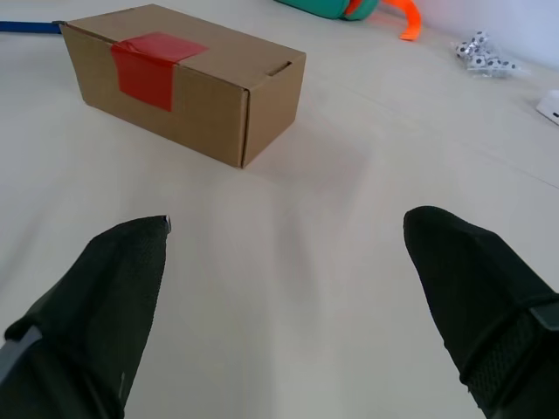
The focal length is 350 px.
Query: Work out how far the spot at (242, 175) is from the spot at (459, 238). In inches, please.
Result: 7.8 in.
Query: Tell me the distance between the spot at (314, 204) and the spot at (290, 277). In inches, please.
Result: 2.7 in.
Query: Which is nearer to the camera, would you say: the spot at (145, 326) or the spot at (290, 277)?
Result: The spot at (145, 326).
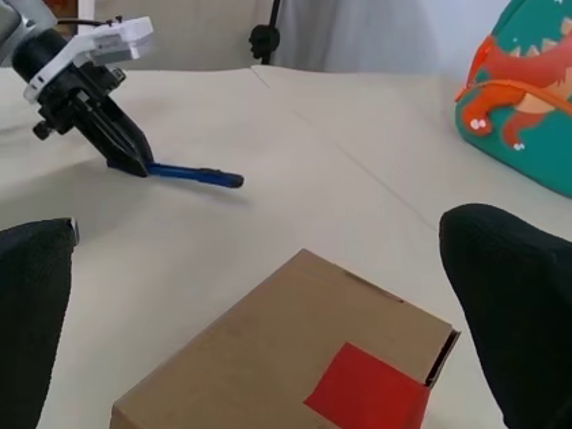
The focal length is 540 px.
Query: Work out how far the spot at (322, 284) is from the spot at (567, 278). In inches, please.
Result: 9.0 in.
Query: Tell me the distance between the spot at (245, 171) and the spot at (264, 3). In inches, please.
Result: 27.6 in.
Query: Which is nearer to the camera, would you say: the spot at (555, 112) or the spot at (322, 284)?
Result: The spot at (322, 284).
